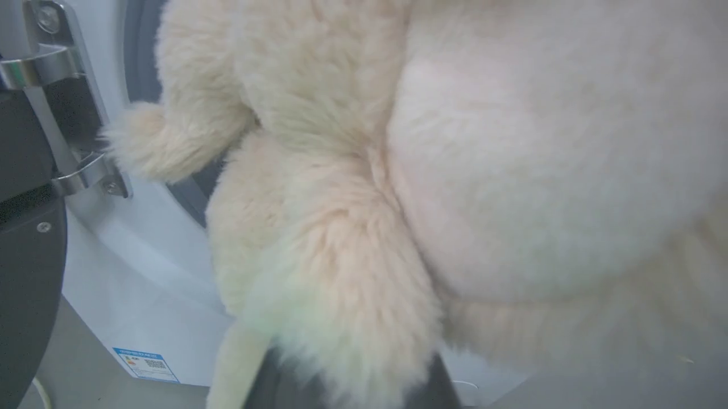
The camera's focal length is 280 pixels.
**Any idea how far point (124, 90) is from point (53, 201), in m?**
0.087 meters

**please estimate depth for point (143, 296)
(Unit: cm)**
29.8 centimeters

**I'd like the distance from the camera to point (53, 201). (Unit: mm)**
174 millimeters

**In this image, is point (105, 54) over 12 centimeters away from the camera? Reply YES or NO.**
YES

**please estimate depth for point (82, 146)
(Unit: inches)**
7.6 inches

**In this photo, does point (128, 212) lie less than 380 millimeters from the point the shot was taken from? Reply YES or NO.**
YES

